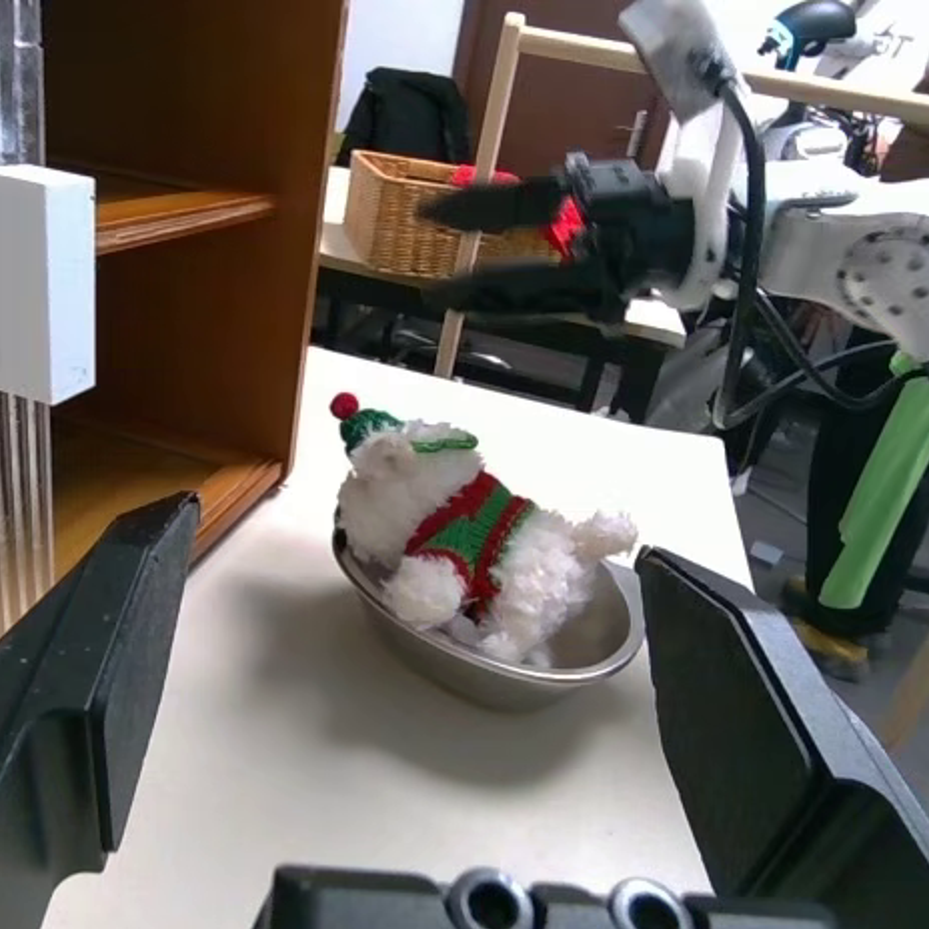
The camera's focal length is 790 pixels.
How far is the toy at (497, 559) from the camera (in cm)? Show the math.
Physical span: about 12.7 cm
Endpoints: (348, 480), (583, 604)
Span in pixels = sqrt((583 - 348)^2 + (604 - 480)^2) = 266 px
Depth = focal length * physical span / span in pixels = 790 * 12.7 / 266 = 37.7 cm
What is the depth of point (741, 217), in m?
0.339
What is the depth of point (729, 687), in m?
0.084
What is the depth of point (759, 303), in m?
0.342
